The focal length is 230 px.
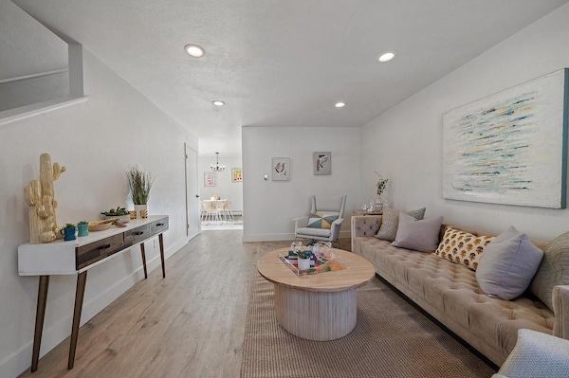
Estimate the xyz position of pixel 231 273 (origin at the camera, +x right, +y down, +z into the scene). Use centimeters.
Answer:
(-76, 120, 331)

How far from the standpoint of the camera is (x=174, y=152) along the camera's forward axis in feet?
14.2

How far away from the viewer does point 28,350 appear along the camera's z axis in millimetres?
1583

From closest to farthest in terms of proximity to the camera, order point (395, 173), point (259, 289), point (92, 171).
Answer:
point (92, 171) < point (259, 289) < point (395, 173)

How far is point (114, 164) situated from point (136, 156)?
461mm

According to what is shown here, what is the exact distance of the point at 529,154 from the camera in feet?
6.47

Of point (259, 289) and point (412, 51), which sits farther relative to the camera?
point (259, 289)

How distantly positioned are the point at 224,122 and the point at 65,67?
260 centimetres

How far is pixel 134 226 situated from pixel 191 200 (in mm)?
3183

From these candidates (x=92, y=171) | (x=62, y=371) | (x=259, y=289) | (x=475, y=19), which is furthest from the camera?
(x=259, y=289)

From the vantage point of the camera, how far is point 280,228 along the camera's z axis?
524 centimetres

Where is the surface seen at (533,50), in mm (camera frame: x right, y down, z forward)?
(2050, -1141, 1980)

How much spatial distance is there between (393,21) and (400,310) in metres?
2.54

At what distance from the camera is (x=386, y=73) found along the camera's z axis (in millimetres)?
2778

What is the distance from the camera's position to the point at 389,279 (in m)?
2.56

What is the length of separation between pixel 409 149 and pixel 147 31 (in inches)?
140

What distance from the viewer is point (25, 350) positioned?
61.4 inches

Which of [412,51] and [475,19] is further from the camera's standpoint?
[412,51]

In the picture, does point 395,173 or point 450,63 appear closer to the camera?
point 450,63

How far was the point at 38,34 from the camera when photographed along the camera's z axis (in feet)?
6.52

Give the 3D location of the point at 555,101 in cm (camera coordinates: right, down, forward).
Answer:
(204, -66, 181)

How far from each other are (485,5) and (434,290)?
7.05 ft

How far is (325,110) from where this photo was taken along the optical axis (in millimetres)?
4137
